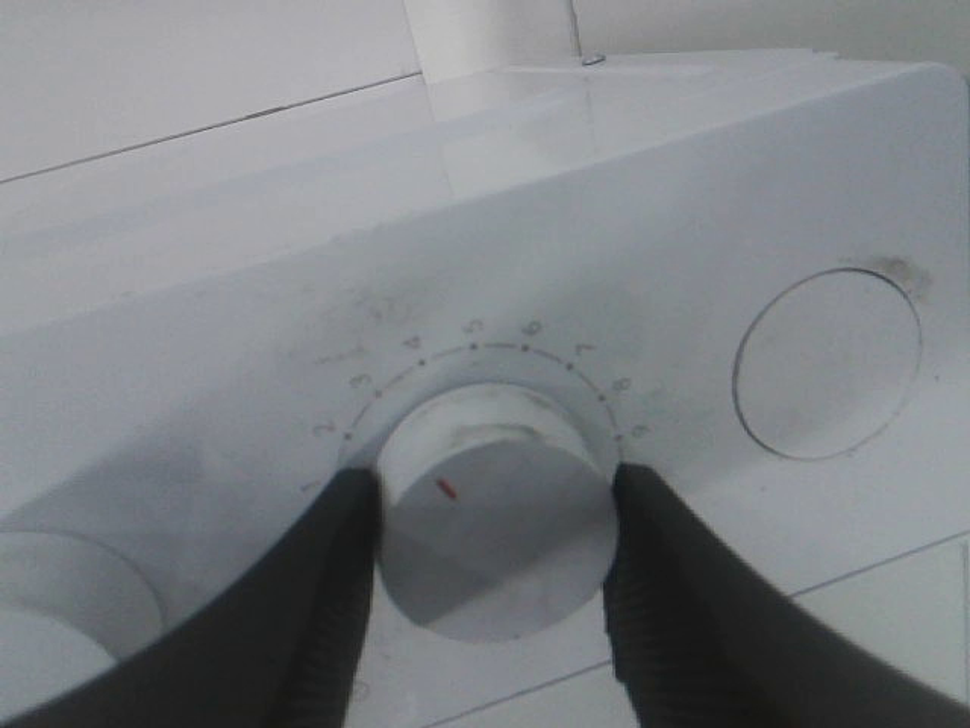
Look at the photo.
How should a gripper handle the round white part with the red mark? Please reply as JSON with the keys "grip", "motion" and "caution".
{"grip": "hold it gently by opposite sides", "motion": "rotate it slowly around its own axis", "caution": "avoid squeezing hard, pulling sideways or forcing it if it resists"}

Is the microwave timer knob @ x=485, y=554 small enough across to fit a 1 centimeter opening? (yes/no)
No.

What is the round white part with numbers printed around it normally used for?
Turning to choose a setting

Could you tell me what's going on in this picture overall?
Two dark gripper fingers are positioned on either side of a round white knob on a white panel. Numbers and dots curve around the knob, which has a small red mark. Part of another round knob shows at the lower left, and a circular outline sits on the panel to the right.

